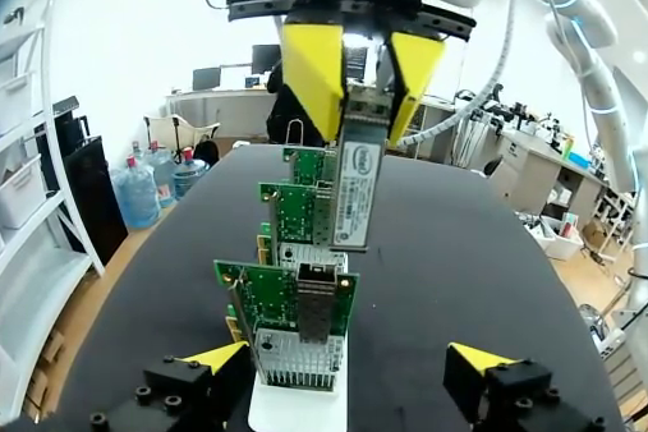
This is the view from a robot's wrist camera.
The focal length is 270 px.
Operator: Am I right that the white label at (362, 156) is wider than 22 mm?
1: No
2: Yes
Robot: 1: No
